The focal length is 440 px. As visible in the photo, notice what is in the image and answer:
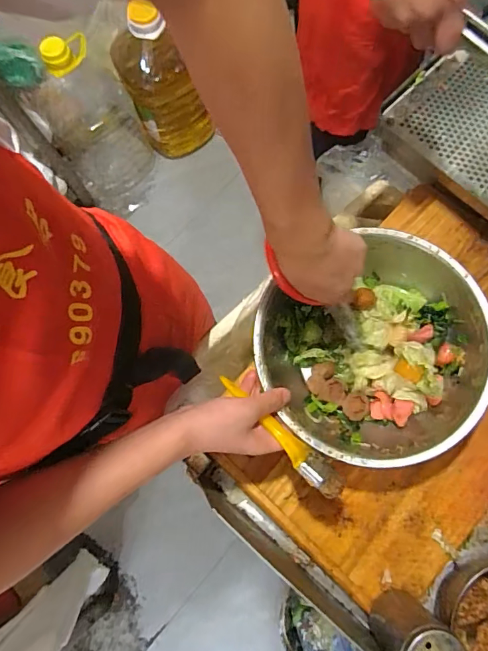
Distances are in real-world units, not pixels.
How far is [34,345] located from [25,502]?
0.512 feet

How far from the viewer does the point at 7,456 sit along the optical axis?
1.150 feet

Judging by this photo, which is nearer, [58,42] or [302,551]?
[302,551]

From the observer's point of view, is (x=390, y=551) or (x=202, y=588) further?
(x=202, y=588)

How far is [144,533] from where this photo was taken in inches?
50.79

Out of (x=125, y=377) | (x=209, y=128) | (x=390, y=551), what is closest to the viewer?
(x=125, y=377)

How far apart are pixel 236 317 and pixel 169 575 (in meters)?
0.873

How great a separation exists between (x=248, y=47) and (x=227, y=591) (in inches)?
50.13

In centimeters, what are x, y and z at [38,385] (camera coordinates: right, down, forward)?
(-13.8, 3.9, 31.0)

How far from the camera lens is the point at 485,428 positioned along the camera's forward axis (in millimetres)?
520

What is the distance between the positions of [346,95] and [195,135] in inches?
28.73

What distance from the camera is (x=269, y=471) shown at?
548 mm

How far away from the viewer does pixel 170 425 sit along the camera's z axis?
42.2cm

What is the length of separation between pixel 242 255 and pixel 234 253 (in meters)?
0.027

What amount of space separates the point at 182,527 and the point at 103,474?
3.209ft

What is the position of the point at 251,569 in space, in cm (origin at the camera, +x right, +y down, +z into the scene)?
(2.7, 64.4, 117.8)

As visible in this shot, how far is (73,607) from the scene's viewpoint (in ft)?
2.963

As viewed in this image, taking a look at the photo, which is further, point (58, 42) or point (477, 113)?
point (58, 42)

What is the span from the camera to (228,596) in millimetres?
1186

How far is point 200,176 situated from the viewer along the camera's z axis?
4.955ft

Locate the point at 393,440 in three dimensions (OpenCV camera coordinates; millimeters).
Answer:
(179, 134, 507)

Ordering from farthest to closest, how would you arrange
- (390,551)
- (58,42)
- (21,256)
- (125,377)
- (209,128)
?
1. (209,128)
2. (58,42)
3. (390,551)
4. (125,377)
5. (21,256)

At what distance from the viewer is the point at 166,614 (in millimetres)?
1221
